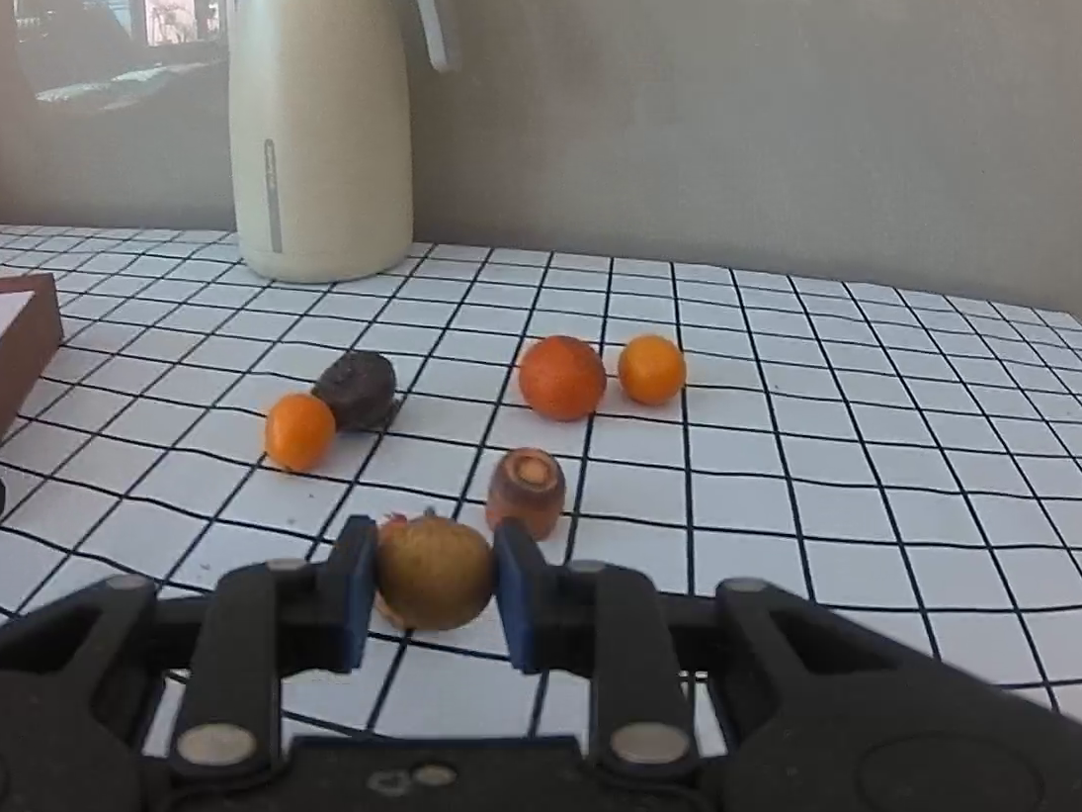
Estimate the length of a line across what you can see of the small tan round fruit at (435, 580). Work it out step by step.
Actual span ≈ 2.2 cm
Edge pixels: (435, 513), (435, 632)
Span in pixels = 632 - 513 = 119 px
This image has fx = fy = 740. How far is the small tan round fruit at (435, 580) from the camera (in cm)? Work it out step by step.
Distance from the camera = focal length × actual span / span in pixels = 740 × 2.2 / 119 = 13.7 cm
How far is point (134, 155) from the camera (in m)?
0.671
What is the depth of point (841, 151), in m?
0.499
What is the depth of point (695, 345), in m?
0.427
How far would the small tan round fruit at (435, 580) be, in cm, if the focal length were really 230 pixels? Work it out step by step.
Distance from the camera = focal length × actual span / span in pixels = 230 × 2.2 / 119 = 4.3 cm
